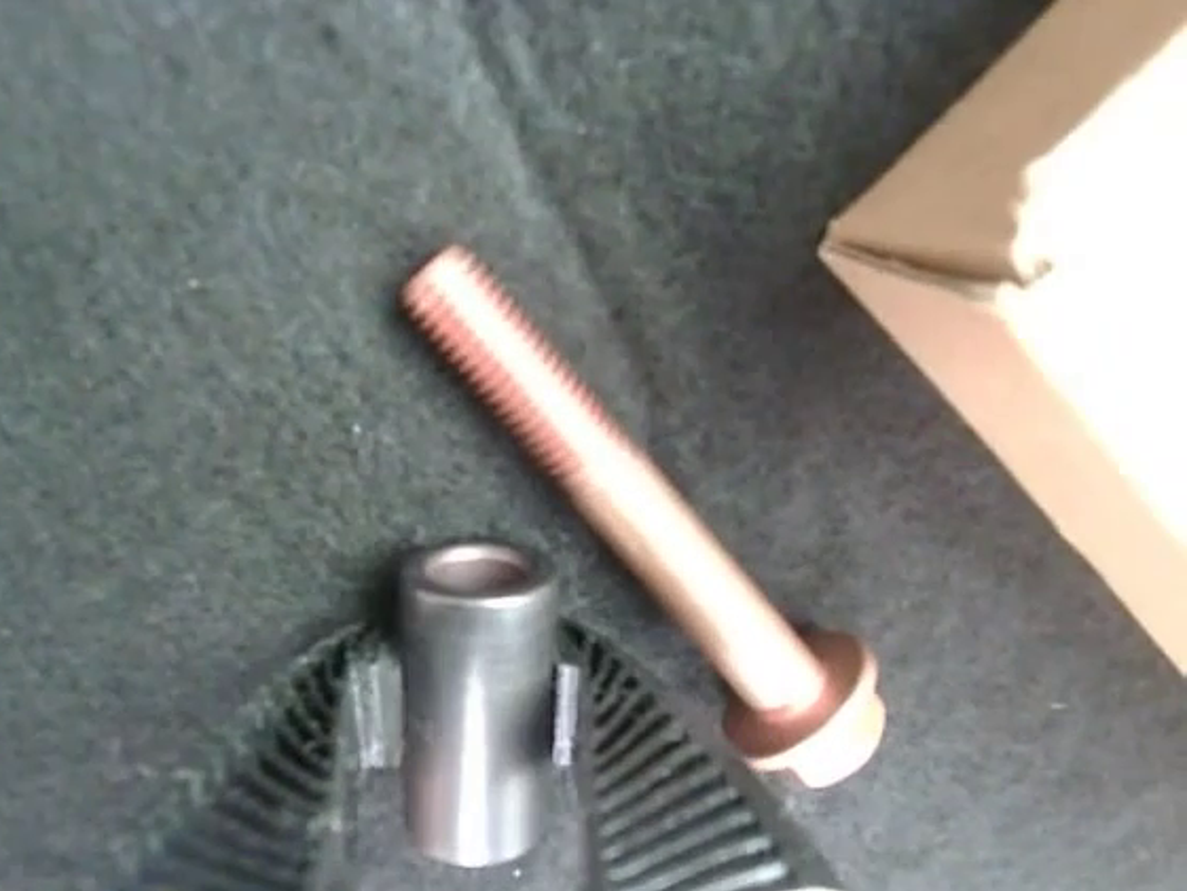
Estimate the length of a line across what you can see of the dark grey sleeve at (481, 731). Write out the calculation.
Real span ≈ 4.1 cm
Edges: (477, 542), (485, 866)
Apparent span = √((485 - 477)² + (866 - 542)²) = 324 px
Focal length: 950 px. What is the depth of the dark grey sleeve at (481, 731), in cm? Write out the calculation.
Depth = focal length × real span / apparent span = 950 × 4.1 / 324 = 12.0 cm
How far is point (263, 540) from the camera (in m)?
0.113
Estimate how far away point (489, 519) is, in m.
0.116
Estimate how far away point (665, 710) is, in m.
0.108
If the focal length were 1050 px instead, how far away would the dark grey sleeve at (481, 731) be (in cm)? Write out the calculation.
Depth = focal length × real span / apparent span = 1050 × 4.1 / 324 = 13.3 cm
